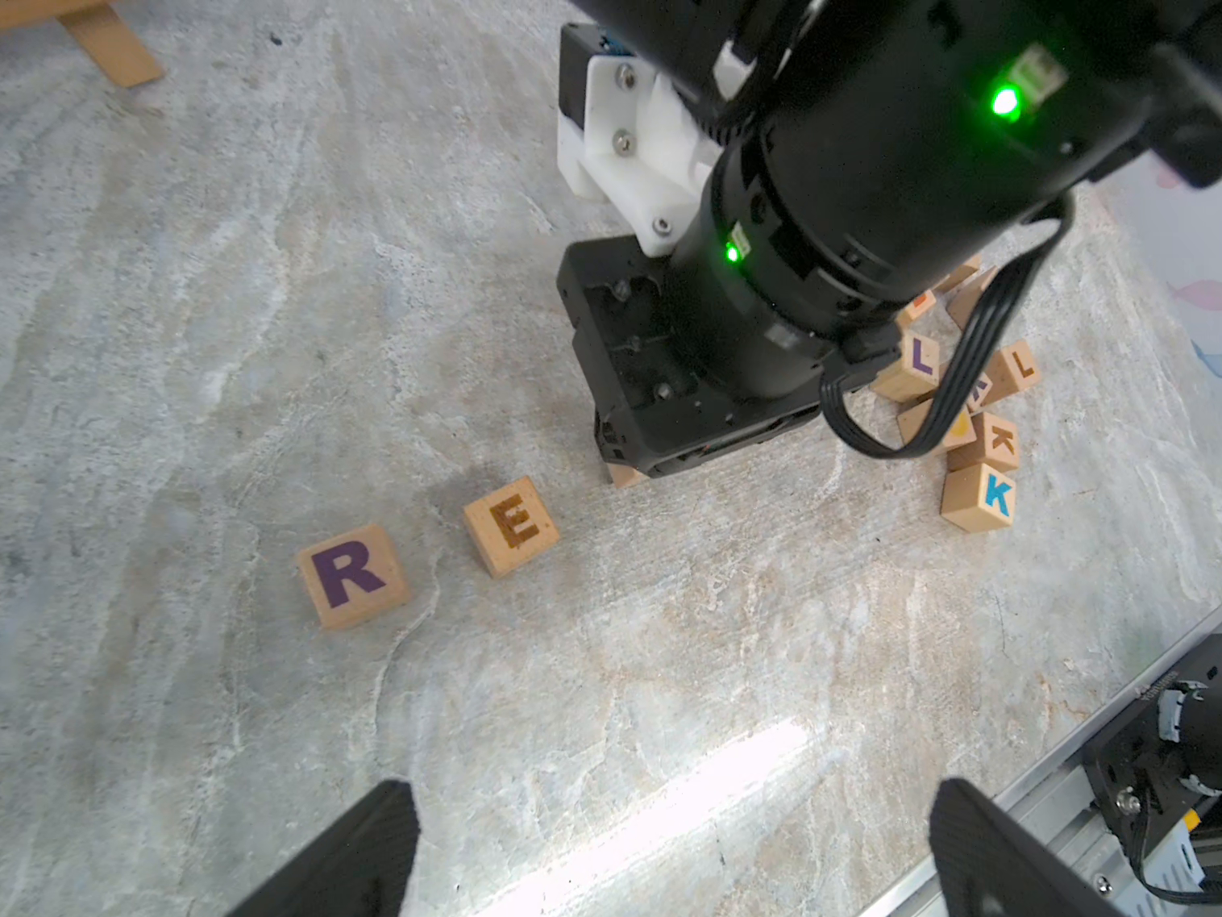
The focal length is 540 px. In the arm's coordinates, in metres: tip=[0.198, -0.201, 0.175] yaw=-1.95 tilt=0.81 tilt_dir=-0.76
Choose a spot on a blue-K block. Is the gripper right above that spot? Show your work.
Blue-K block: pixel (978, 499)
Spot straight below the gripper: (543, 710)
Offset right in the image: about 0.252 m
Offset up in the image: about 0.108 m
Image right, in the arm's axes = (cos(yaw), sin(yaw)) = (cos(-1.95), sin(-1.95)) = (-0.370, -0.929)
Image up, in the arm's axes = (-sin(yaw), cos(yaw)) = (0.929, -0.370)
Move = offset right * image right + offset up * image up = 0.252 * (-0.370, -0.929) + 0.108 * (0.929, -0.370) = (0.007, -0.274) m
New position = tip + move = (0.198, -0.201) + (0.007, -0.274) = (0.205, -0.475) m
Distance to move = sqrt(0.007^2 + (-0.274)^2) = 0.274 m
Lined up (within 0.02 m)? 0.274 >= 0.02, so no
